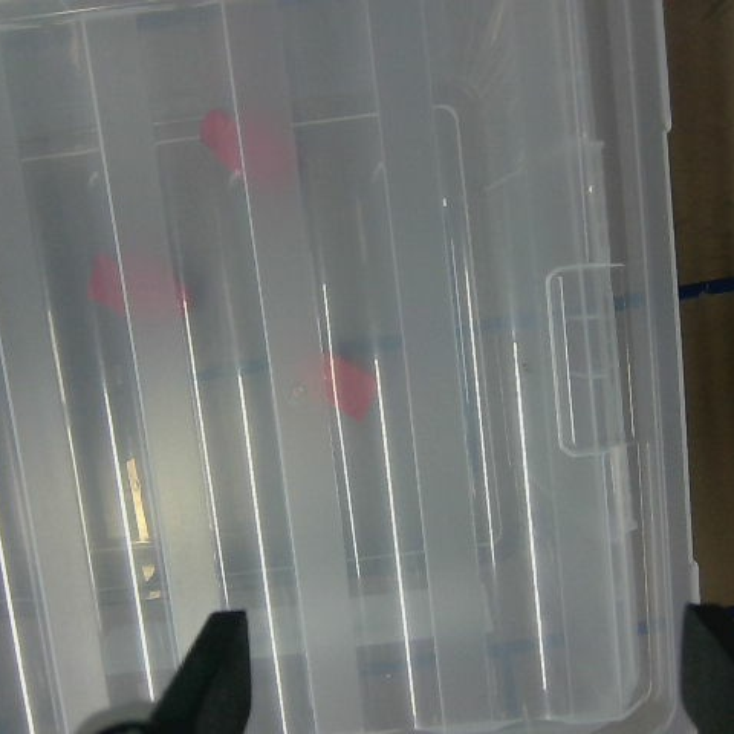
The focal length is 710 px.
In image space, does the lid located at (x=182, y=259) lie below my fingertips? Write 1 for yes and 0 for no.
0
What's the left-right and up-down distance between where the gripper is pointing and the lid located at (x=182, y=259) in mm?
left by 130mm, up by 95mm
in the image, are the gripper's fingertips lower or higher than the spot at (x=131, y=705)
higher
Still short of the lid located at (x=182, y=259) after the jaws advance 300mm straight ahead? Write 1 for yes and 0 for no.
0
